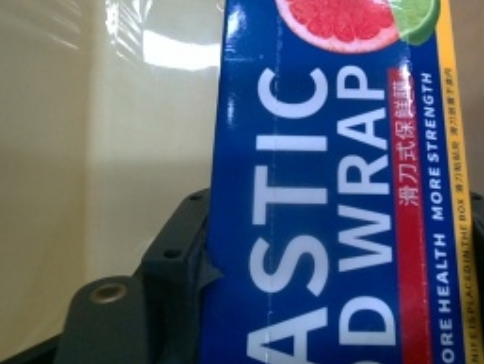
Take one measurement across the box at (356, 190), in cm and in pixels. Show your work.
Real size ≈ 5.4 cm
Edge pixels: (213, 190), (467, 190)
Apparent size = 467 - 213 = 254 px
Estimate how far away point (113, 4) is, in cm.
22.0
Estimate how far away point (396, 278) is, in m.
0.081
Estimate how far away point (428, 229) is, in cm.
8.4
